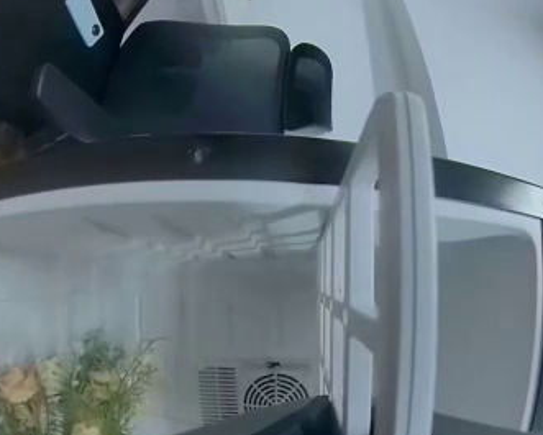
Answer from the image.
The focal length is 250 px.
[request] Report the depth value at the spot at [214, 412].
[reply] 239 mm
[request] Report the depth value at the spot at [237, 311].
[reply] 270 mm
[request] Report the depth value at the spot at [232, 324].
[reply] 267 mm
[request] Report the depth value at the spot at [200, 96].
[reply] 680 mm
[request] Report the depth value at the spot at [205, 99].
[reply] 680 mm
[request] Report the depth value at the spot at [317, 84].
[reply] 731 mm
